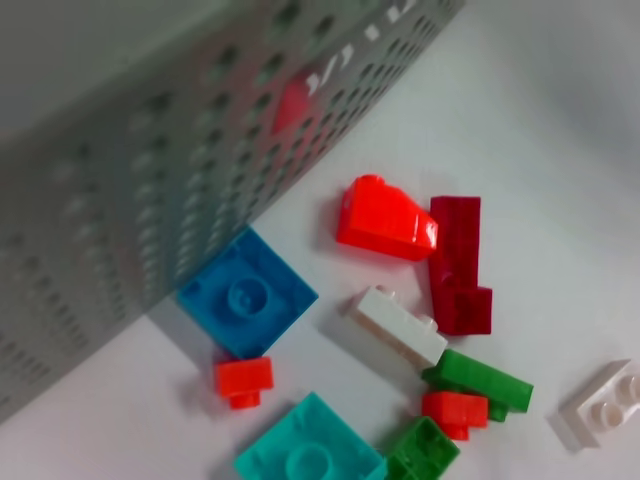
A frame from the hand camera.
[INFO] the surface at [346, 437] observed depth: 18.2 cm
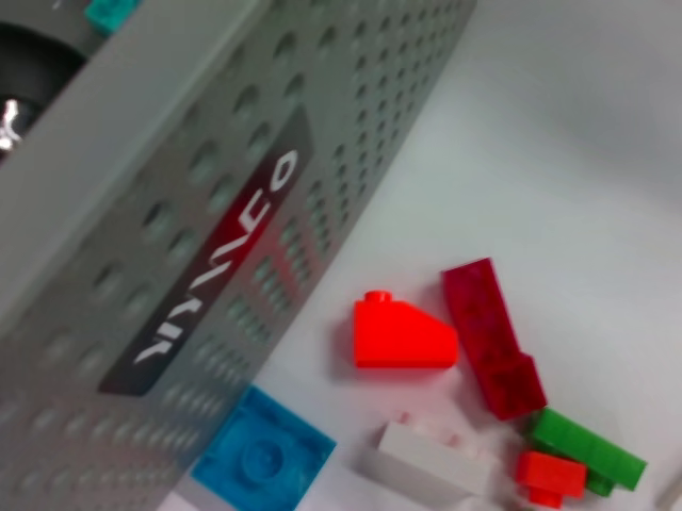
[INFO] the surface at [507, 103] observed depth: 23.3 cm
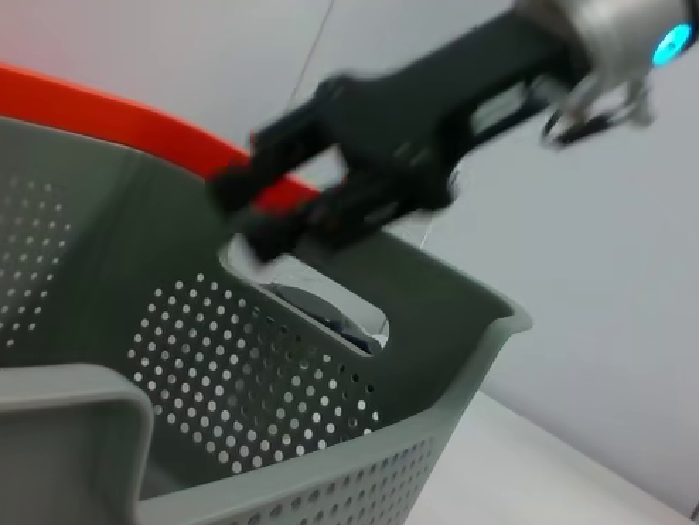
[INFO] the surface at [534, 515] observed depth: 68.2 cm
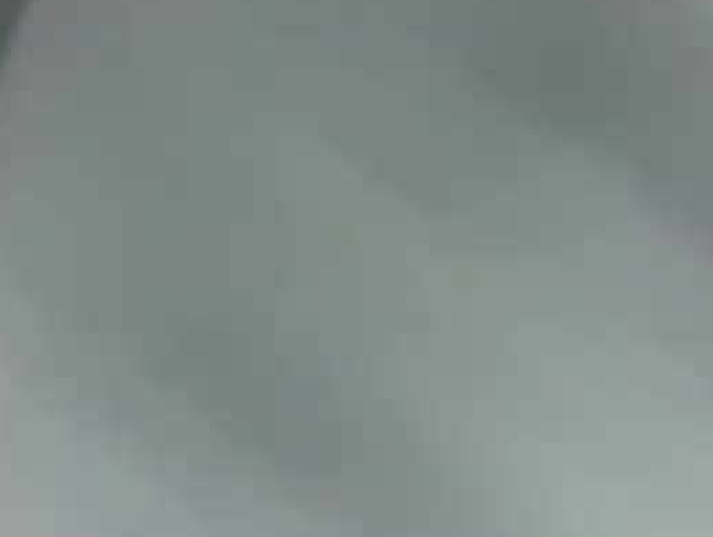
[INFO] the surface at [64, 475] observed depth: 25.2 cm
